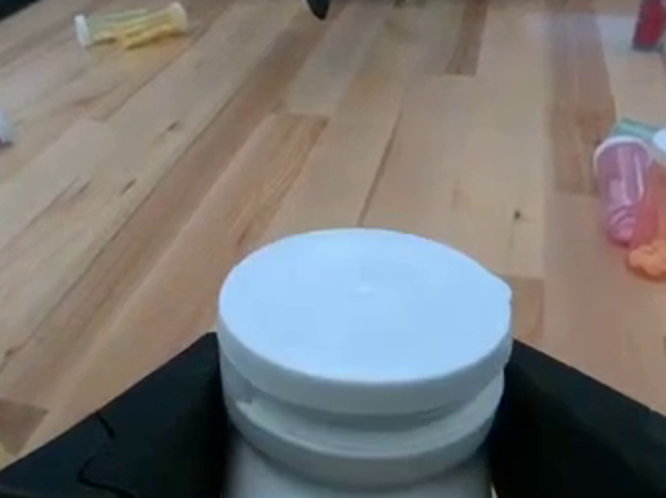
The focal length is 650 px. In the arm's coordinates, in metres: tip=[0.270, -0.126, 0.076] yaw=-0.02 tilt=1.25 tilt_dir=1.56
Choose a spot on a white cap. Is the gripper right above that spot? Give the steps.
White cap: pixel (367, 381)
Going straight down, the gripper lands at: (350, 361)
Gap right in the picture ≈ 0.000 m
Gap up in the picture ≈ -0.026 m
Picture right, in the arm's axes = (cos(yaw), sin(yaw)) = (cos(-0.02), sin(-0.02)) = (1.000, -0.020)
Picture up, in the arm's axes = (-sin(yaw), cos(yaw)) = (0.020, 1.000)
Move = gap right × picture right + gap up × picture up = 0.000 × (1.000, -0.020) + (-0.026) × (0.020, 1.000) = (-0.001, -0.026) m
Target = tip + move = (0.270, -0.126) + (-0.001, -0.026) = (0.269, -0.152) m
Distance to move = √((-0.001)² + (-0.026)²) = 0.026 m
Lined up (within 0.02 m)? 0.026 ≥ 0.02, so no
